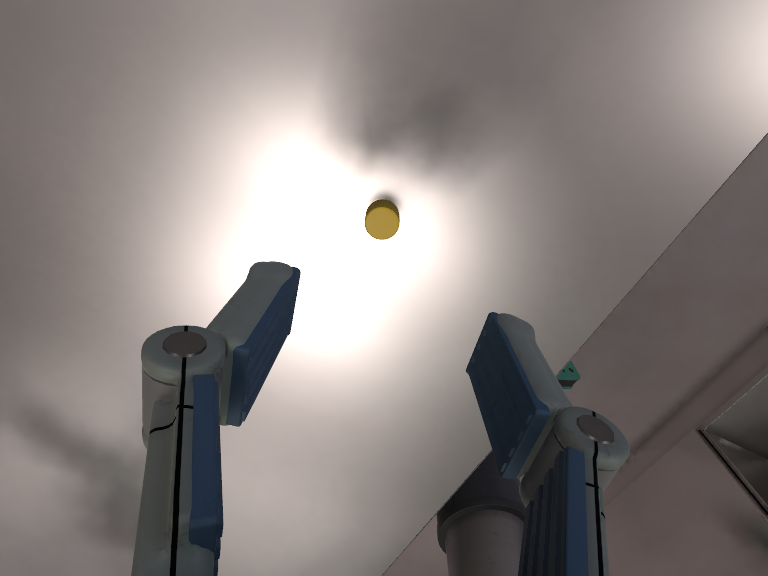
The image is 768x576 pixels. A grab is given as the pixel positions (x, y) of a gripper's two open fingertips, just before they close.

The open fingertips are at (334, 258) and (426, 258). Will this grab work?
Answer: No

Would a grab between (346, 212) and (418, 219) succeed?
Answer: Yes

